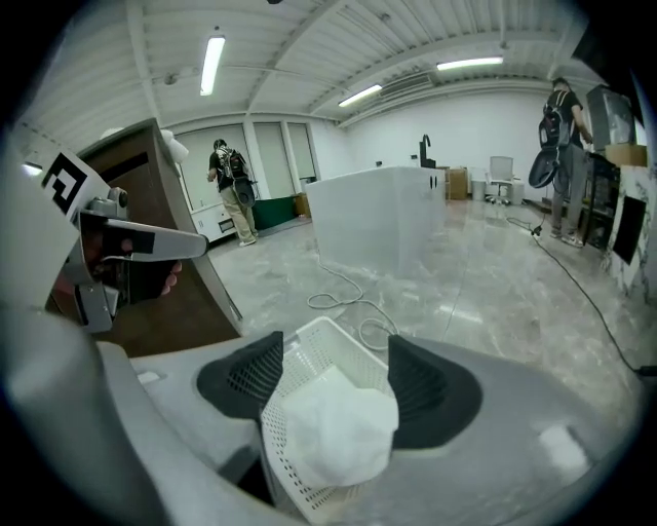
measured distance the white basket at pixel x=309, y=361 to pixel x=275, y=148 (cm): 461
farther from viewpoint pixel x=451, y=141 vs the white basket at pixel x=309, y=361: pixel x=451, y=141
distance from camera to pixel x=293, y=351 (cm): 35
farther-by pixel x=275, y=148 vs pixel x=271, y=324 (cm): 275
far object pixel x=269, y=226 vs pixel x=389, y=171: pixel x=269, y=226
pixel x=255, y=187 depth (cm): 334
